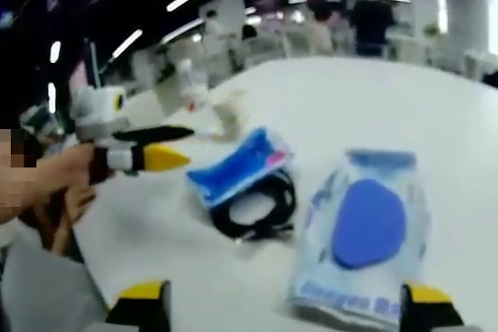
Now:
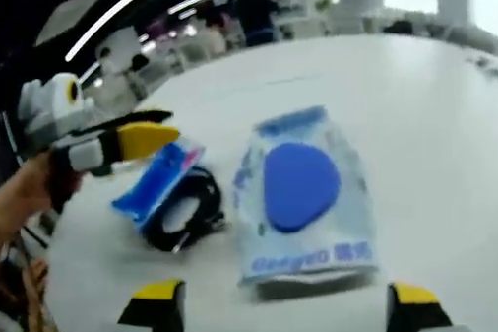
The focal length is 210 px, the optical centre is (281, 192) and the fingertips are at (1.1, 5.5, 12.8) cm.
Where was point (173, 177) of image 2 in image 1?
[255, 171]
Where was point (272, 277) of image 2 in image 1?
[314, 304]
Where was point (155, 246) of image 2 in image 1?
[220, 230]
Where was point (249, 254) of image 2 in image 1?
[303, 275]
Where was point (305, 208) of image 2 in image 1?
[366, 251]
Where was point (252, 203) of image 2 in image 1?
[322, 227]
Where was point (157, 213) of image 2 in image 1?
[229, 201]
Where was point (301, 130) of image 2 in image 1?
[388, 170]
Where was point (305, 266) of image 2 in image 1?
[346, 305]
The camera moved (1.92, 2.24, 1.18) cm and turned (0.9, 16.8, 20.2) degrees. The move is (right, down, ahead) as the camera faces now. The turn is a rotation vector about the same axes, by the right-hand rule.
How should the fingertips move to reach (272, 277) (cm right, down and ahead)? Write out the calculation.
In image 1: (314, 304)
Lens distortion: too large to triangulate
Depth by eye ≈ 13.7 cm
Right of the camera ≈ -0.6 cm
Down from the camera ≈ 5.8 cm
From the fingertips = (right, down, depth) - fingertips = (-0.6, 5.8, 13.7) - (1.1, 5.5, 12.8) = (-1.7, 0.3, 0.9) cm
Between the fingers? maybe
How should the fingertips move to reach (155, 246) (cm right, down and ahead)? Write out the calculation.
In image 1: (220, 230)
Lens distortion: too large to triangulate
Depth by eye ≈ 20.2 cm
Right of the camera ≈ -14.3 cm
Down from the camera ≈ 6.1 cm
From the fingertips = (right, down, depth) - fingertips = (-14.3, 6.1, 20.2) - (1.1, 5.5, 12.8) = (-15.4, 0.6, 7.4) cm
Between the fingers? no
